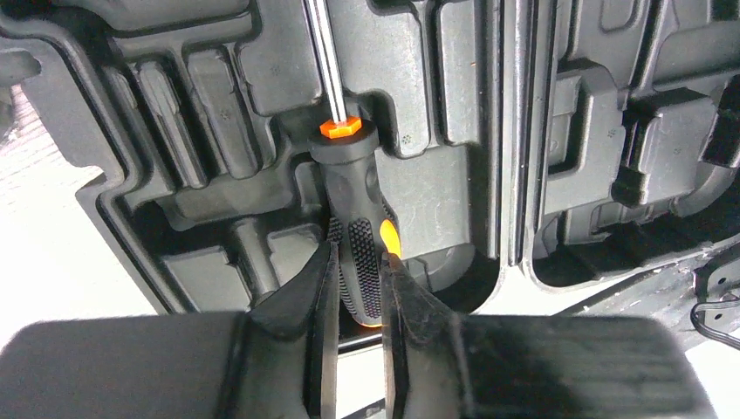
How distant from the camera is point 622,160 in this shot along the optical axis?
0.173 m

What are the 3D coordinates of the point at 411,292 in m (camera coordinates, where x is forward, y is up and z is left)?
(0.095, -0.021, -0.010)

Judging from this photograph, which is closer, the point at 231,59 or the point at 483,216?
the point at 231,59

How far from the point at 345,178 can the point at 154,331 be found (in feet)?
0.335

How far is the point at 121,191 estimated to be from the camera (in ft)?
0.391

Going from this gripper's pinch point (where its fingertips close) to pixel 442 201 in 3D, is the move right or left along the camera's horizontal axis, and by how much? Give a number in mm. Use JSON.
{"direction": "right", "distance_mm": 34}

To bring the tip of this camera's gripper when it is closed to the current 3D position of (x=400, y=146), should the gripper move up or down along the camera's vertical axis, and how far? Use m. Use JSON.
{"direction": "up", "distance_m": 0.042}

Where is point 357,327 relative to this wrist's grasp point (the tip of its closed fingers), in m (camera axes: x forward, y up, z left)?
(0.025, -0.036, 0.003)

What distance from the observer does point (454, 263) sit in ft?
0.600

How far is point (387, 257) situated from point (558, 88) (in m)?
0.093

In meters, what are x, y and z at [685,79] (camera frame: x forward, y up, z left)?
(0.167, 0.058, -0.141)

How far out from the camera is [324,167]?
13.3 centimetres

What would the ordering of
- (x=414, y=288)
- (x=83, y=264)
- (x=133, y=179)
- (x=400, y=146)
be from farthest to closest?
1. (x=83, y=264)
2. (x=400, y=146)
3. (x=133, y=179)
4. (x=414, y=288)

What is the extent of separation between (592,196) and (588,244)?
45mm

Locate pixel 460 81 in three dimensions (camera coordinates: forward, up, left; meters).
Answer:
(0.134, 0.046, -0.032)

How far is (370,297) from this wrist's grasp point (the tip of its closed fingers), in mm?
22

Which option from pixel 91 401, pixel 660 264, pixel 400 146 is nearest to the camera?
pixel 91 401

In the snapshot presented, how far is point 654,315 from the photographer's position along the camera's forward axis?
270mm

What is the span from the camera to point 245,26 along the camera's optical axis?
115mm

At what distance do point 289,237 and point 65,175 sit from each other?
0.089m

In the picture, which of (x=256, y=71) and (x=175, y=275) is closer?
(x=256, y=71)

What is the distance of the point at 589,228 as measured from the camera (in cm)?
20.0

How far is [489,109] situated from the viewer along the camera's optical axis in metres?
0.138

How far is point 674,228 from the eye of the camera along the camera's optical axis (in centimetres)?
20.2

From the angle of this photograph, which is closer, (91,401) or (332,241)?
(91,401)

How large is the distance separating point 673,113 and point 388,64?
12.6 centimetres

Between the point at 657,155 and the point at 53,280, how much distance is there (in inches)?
10.67
